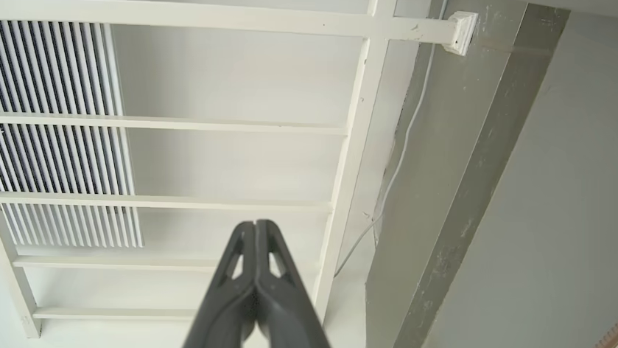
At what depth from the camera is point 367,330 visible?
109.9 cm

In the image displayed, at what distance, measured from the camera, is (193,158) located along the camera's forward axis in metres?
1.009

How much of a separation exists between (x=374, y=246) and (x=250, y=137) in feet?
1.586

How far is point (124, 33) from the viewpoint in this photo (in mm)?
837

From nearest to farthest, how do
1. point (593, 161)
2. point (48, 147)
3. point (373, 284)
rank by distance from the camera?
point (593, 161)
point (48, 147)
point (373, 284)

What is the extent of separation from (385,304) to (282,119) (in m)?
0.571

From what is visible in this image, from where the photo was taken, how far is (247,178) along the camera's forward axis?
106.4 cm

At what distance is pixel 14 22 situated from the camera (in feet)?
2.123

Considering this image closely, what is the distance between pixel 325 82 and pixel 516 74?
456mm

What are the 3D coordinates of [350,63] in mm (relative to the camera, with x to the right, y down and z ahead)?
(100, -276, 966)

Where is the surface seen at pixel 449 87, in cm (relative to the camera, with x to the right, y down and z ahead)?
(27.0, -16.7, 77.4)

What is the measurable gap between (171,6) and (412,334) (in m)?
0.890

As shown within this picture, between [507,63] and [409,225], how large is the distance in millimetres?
404

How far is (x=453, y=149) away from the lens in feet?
2.451

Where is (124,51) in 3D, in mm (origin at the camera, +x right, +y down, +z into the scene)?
(-457, -306, 851)

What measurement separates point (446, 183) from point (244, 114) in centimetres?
52.4

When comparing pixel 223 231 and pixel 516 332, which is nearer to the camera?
pixel 516 332

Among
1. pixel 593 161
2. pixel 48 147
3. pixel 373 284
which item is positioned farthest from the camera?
pixel 373 284

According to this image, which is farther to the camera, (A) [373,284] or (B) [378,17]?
(A) [373,284]

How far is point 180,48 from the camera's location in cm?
87.8

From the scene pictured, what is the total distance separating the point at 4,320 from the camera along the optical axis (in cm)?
89.7

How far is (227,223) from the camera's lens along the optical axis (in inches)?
43.17
